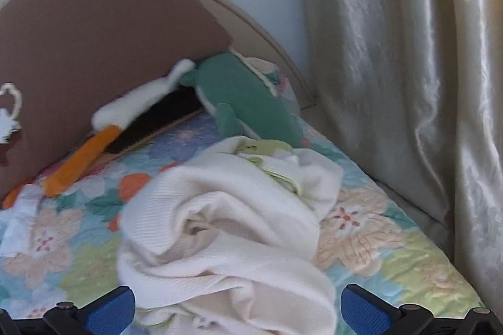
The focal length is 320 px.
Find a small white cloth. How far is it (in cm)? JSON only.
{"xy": [219, 246], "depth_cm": 26.3}
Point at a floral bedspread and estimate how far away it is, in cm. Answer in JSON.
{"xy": [370, 246], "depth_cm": 34.6}
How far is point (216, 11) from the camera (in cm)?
67.5
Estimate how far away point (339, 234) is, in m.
0.370
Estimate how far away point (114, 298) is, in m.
0.113
